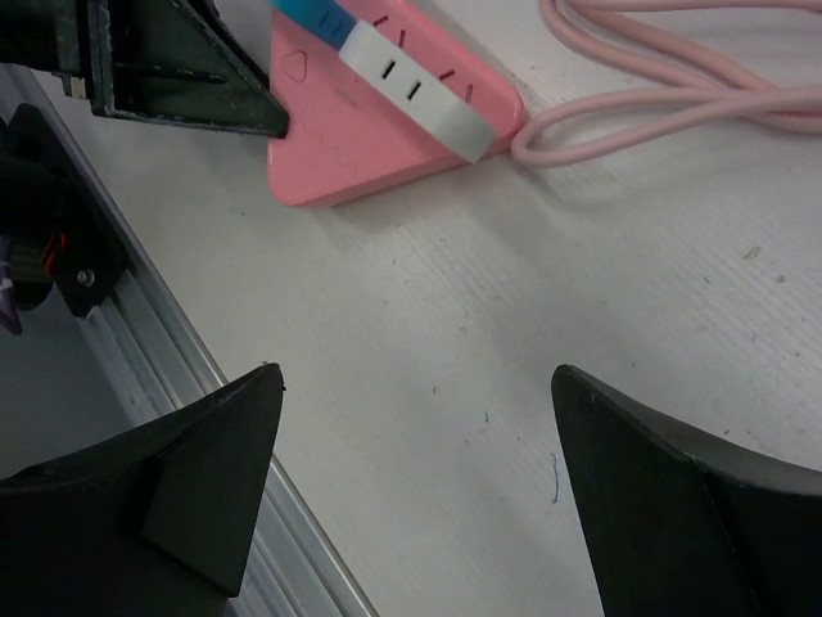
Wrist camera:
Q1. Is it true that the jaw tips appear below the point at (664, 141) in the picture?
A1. Yes.

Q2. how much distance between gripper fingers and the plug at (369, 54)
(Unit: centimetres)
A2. Close to 12.9 cm.

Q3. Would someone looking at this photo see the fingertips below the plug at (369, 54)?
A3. Yes.

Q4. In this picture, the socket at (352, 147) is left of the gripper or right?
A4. Left!

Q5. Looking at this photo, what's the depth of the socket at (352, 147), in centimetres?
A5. That's 24.8 cm.

